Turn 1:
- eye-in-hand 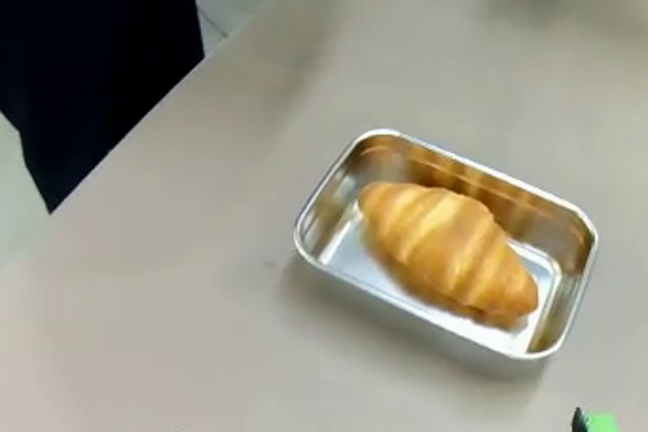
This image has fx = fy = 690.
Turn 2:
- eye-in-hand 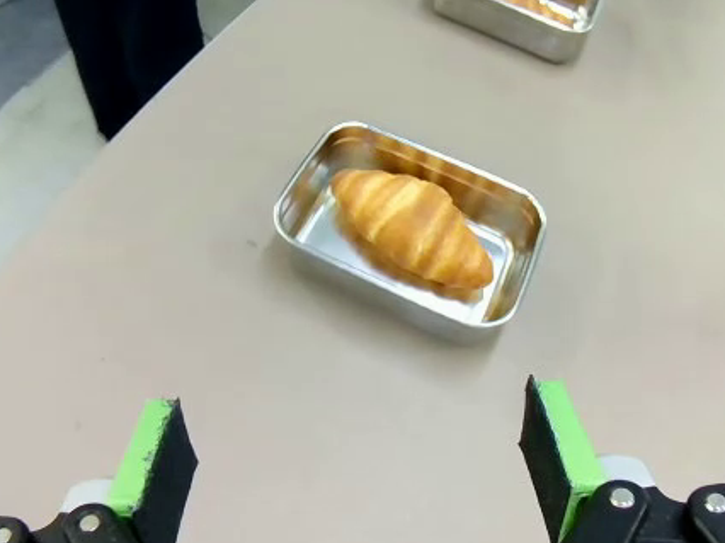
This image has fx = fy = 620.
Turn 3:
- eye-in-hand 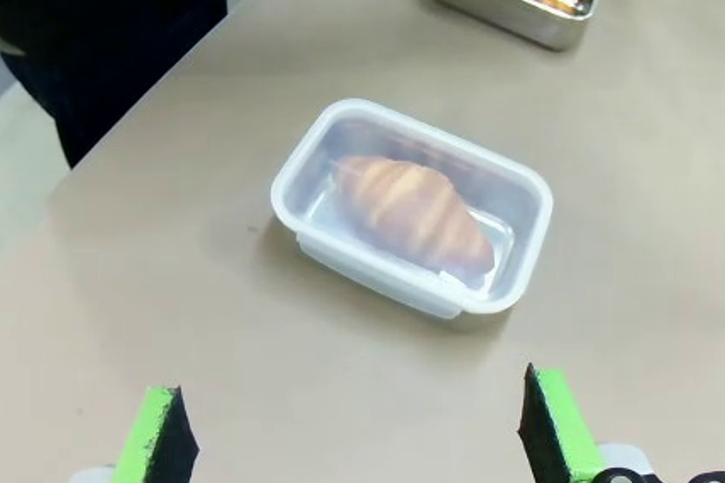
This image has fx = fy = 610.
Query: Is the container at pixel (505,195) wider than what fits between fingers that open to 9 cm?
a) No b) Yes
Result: b
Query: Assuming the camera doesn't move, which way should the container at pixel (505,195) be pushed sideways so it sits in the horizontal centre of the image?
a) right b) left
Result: b
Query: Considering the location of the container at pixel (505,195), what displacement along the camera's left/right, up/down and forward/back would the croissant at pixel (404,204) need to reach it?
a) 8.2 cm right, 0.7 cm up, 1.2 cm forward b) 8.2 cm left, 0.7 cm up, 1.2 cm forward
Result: a
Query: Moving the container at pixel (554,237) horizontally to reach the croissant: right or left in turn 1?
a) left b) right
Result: a
